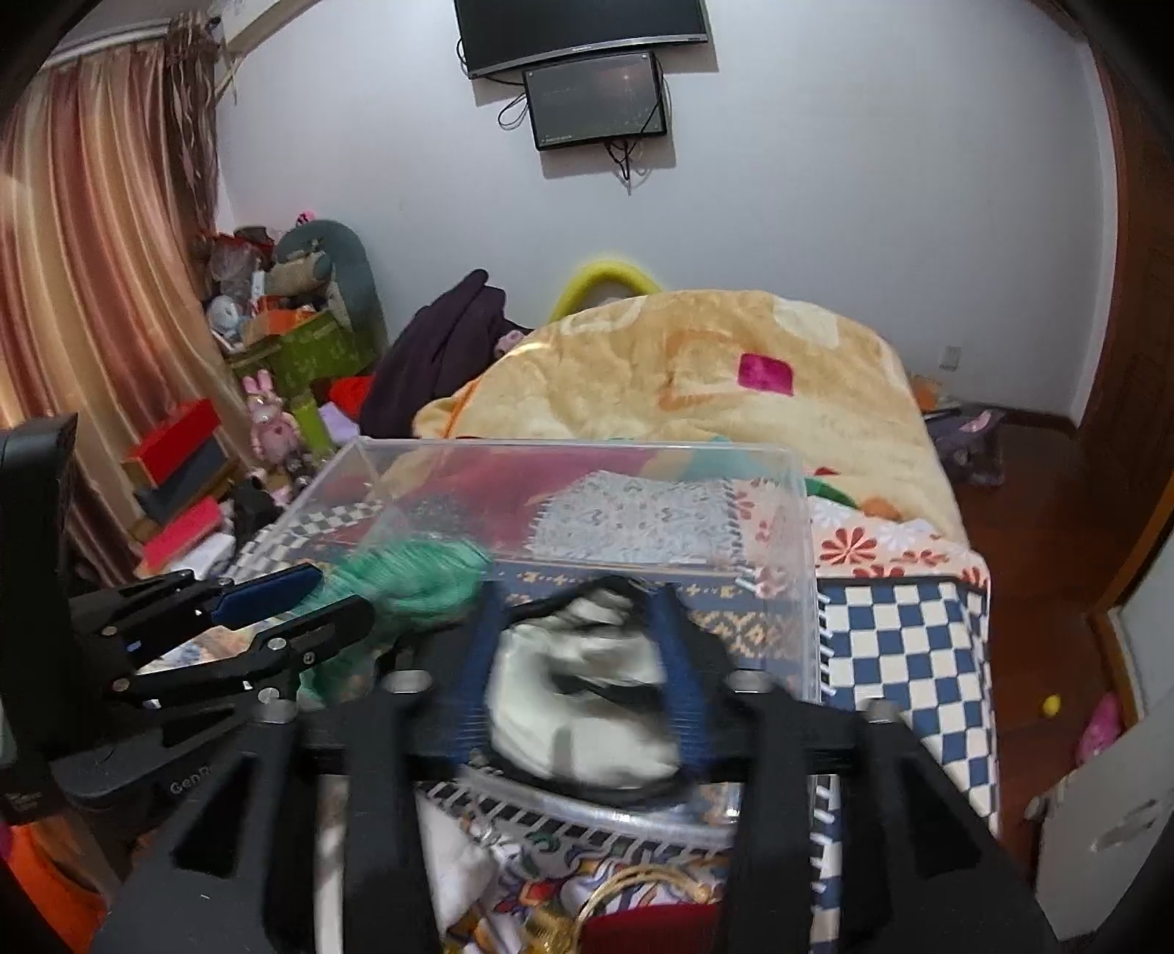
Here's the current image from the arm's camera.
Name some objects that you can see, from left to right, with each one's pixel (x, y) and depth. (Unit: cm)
- pink bunny toy: [276, 436], 92.7 cm
- green storage box: [319, 348], 138.6 cm
- dark purple jacket: [451, 341], 81.7 cm
- clear plastic box: [726, 524], 22.1 cm
- beige blanket: [812, 380], 58.9 cm

